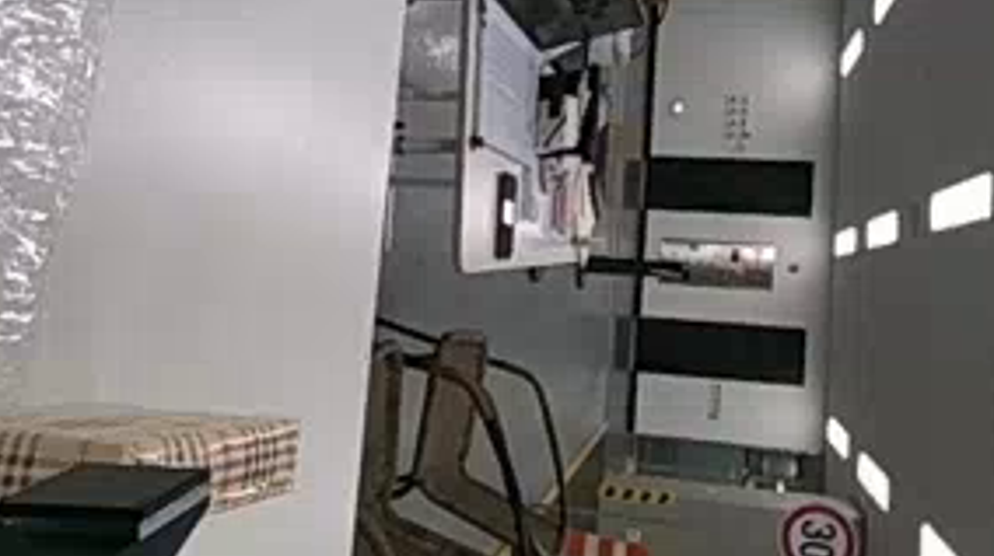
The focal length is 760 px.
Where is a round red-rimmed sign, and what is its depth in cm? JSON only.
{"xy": [820, 536], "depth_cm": 447.2}
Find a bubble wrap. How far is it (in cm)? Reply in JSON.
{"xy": [15, 19], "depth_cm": 27.2}
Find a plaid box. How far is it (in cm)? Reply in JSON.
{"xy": [5, 449], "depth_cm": 23.5}
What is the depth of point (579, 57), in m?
1.585
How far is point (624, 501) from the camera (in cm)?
779.6
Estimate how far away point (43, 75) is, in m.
0.282
